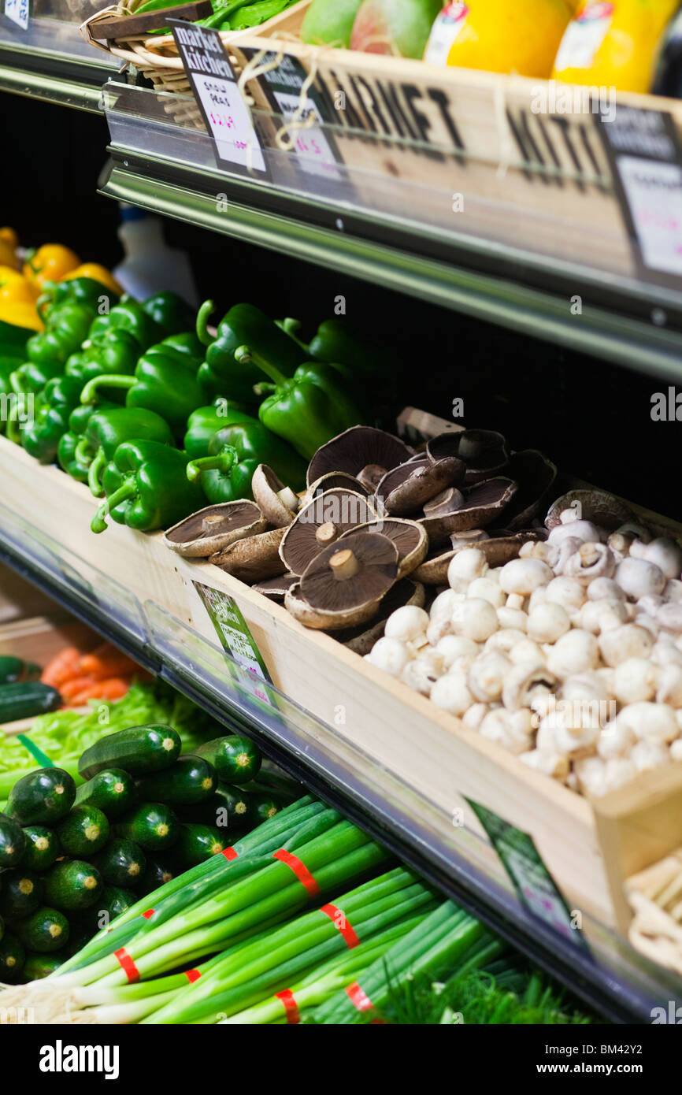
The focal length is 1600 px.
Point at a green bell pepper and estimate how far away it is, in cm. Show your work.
Position in the image: (305, 403)
Edges: (235, 356), (348, 428)
Apparent size = √((348 - 235)² + (428 - 356)²) = 134 px
Actual size ≈ 12.0 cm
Distance = focal length × actual size / apparent size = 1600 × 12.0 / 134 = 143.3 cm
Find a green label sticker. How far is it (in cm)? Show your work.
Position in the image: (529, 874)
Edges: (470, 799), (583, 949)
Apparent size = √((583 - 470)² + (949 - 799)²) = 188 px
Actual size ≈ 11.9 cm
Distance = focal length × actual size / apparent size = 1600 × 11.9 / 188 = 101.3 cm
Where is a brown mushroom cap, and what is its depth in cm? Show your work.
Position in the image: (345, 583)
Edges: (298, 619), (394, 544)
Apparent size = √((394 - 298)² + (619 - 544)²) = 122 px
Actual size ≈ 9.0 cm
Distance = focal length × actual size / apparent size = 1600 × 9.0 / 122 = 118.0 cm
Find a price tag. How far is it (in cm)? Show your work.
Position in the image: (219, 97)
Edges: (182, 20), (251, 171)
Apparent size = √((251 - 182)² + (171 - 20)²) = 166 px
Actual size ≈ 11.6 cm
Distance = focal length × actual size / apparent size = 1600 × 11.6 / 166 = 111.8 cm
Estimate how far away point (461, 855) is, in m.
1.069
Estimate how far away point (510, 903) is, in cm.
104.2
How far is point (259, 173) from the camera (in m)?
1.106
